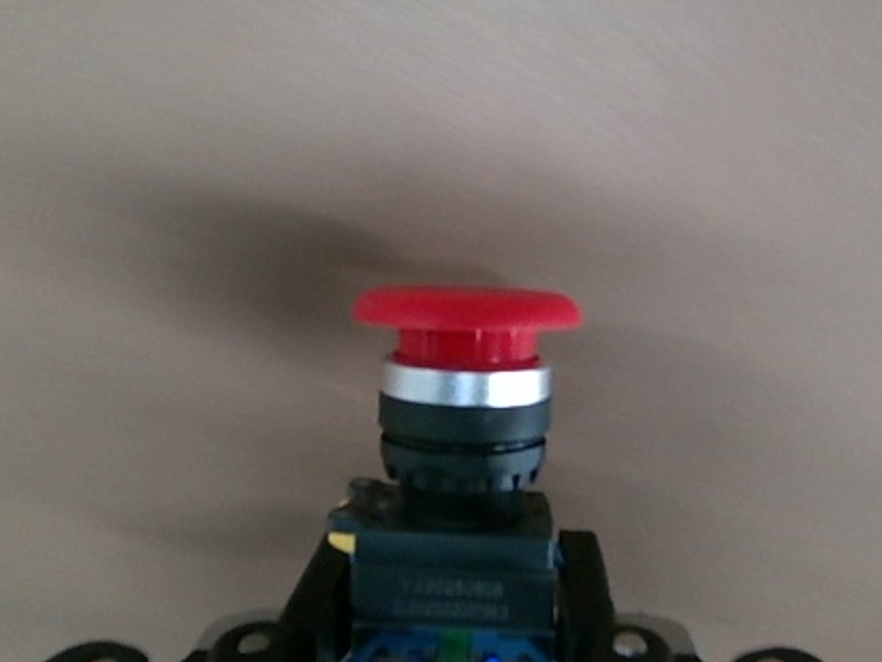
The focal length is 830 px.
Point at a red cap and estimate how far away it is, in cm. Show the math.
Location: (455, 329)
Endpoints: (464, 368), (467, 289)
Apparent size = √((467 - 464)² + (368 - 289)²) = 79 px
True size ≈ 1.3 cm
Depth = focal length × true size / apparent size = 830 × 1.3 / 79 = 13.7 cm
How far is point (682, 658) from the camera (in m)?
0.12
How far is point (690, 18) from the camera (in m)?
0.17
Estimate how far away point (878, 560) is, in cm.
20.0
